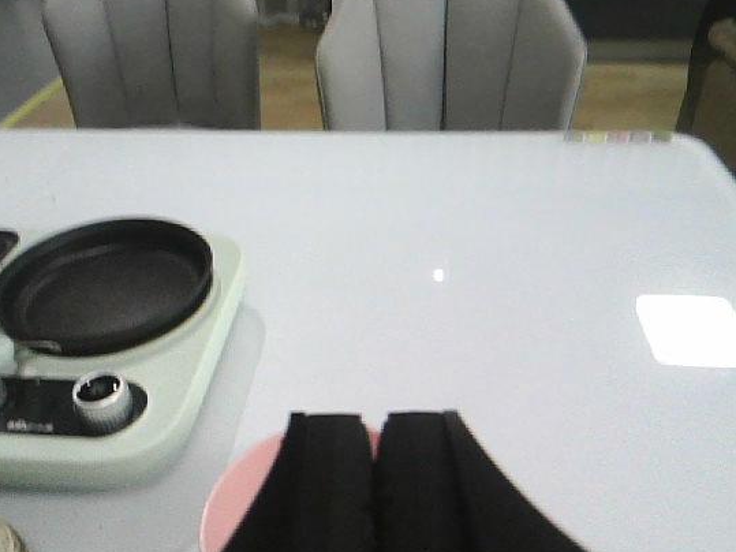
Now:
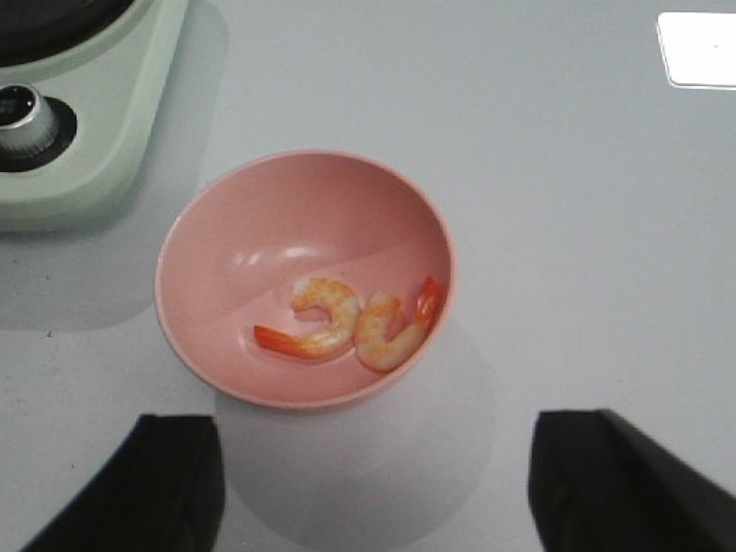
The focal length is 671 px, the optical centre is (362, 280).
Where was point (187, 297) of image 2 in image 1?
hidden
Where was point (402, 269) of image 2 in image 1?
hidden
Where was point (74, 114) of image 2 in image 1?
[145, 393]
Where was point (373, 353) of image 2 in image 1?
out of view
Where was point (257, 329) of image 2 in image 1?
out of view
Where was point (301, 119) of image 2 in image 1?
[318, 397]
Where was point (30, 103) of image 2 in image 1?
[115, 386]
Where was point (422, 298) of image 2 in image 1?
hidden
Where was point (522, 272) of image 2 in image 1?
hidden
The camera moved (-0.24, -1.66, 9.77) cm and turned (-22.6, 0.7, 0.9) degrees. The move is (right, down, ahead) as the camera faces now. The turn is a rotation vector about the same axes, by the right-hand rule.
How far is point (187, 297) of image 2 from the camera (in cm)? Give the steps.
Match in image 1: hidden, so can't triangulate
Estimated depth ≈ 31.5 cm
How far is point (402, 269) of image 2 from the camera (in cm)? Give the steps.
Match in image 1: hidden, so can't triangulate
Estimated depth ≈ 33.6 cm
